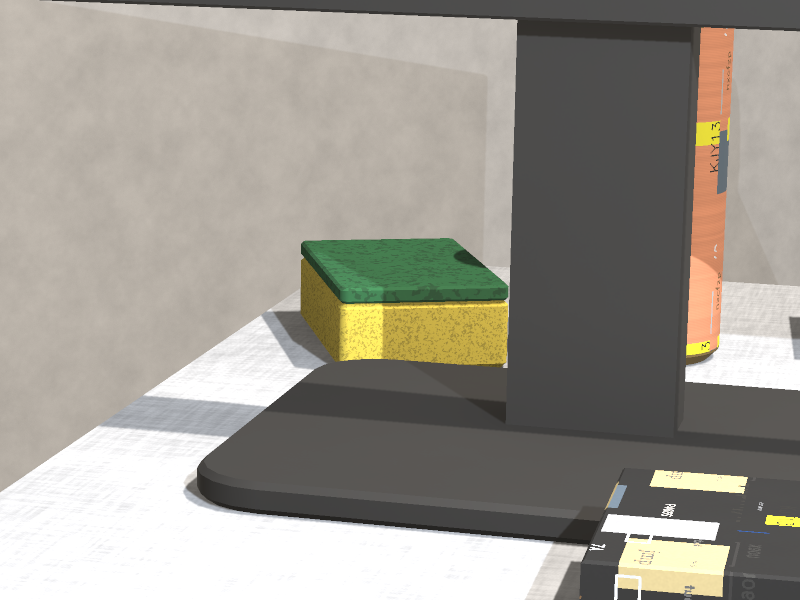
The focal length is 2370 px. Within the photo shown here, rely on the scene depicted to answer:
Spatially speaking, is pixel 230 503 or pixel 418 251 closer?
pixel 230 503

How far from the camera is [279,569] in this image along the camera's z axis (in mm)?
656

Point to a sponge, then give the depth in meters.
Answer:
(404, 301), 0.881 meters

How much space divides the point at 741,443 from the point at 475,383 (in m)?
0.11

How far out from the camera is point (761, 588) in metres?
0.57

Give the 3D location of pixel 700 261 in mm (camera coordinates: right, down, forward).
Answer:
(113, -15, 894)

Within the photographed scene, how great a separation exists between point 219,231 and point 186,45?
27.8cm

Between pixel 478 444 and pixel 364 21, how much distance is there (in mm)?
2798

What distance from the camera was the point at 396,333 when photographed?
883 mm

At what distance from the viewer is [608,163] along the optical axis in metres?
0.75

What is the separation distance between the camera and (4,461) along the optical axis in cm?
333.8

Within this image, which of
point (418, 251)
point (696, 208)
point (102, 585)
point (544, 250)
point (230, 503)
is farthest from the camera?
point (418, 251)

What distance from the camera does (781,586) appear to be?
56.8cm

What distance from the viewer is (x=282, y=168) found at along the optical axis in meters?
3.48

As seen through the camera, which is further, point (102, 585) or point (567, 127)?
point (567, 127)

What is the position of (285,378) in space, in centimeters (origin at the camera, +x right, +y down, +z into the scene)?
(-4.2, 2.9, 87.2)

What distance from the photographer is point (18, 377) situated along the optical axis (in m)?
3.33

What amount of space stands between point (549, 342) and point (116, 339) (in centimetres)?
266.8
